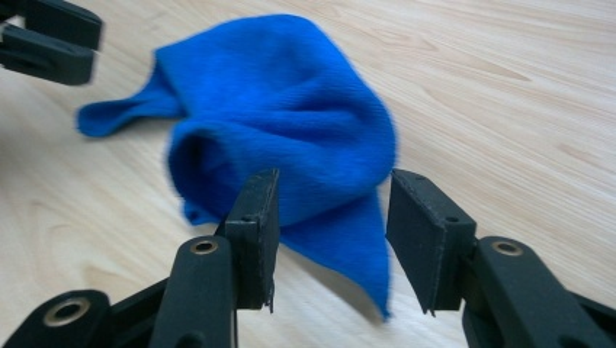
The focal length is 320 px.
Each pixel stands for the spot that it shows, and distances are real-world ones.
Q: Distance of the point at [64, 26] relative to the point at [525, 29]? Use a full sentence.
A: The distance separating the point at [525, 29] and the point at [64, 26] is roughly 13.6 in.
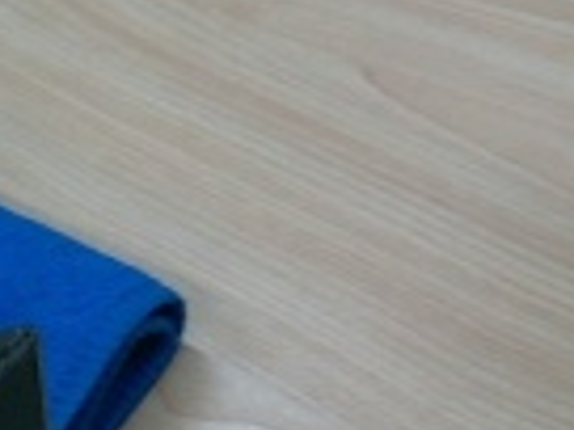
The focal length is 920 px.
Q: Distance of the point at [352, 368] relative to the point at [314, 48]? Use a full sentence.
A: The distance separating the point at [314, 48] and the point at [352, 368] is roughly 4.2 in.
